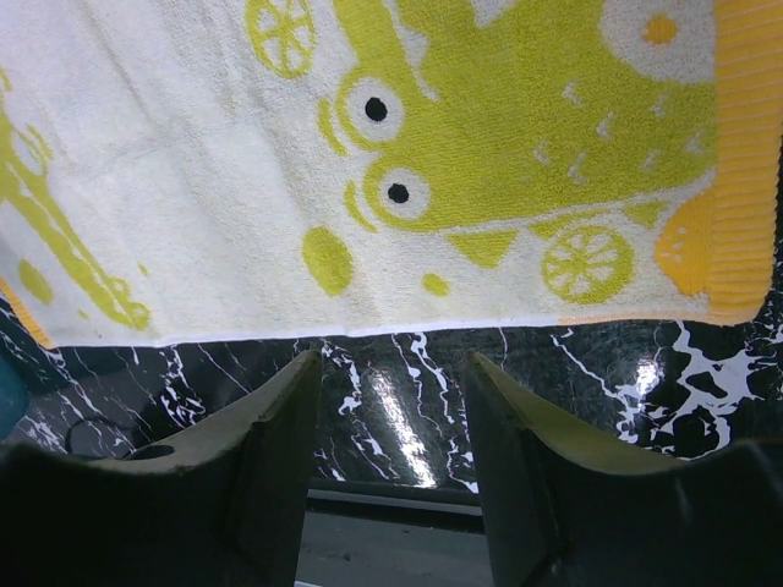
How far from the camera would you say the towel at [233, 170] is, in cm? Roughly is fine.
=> 23cm
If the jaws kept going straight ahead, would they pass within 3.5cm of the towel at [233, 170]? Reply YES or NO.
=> NO
